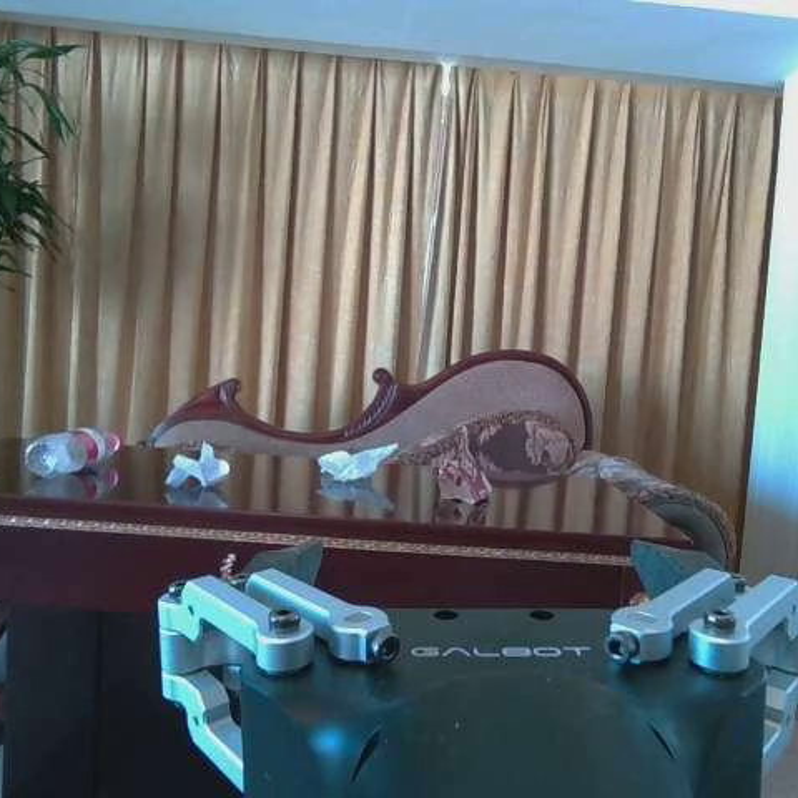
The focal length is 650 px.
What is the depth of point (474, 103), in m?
2.948
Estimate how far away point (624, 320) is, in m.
3.040
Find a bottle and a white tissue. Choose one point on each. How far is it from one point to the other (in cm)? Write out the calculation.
Bottle: pixel (64, 453), depth ~ 93.8 cm
White tissue: pixel (208, 469), depth ~ 96.4 cm
Gap across the image ~ 20.4 cm
Depth gap = 96.4 - 93.8 = 2.6 cm
Straight-line distance = sqrt(gap across the image**2 + depth gap**2) = sqrt(20.4**2 + 2.6**2) = 20.6 cm
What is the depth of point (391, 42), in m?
2.642
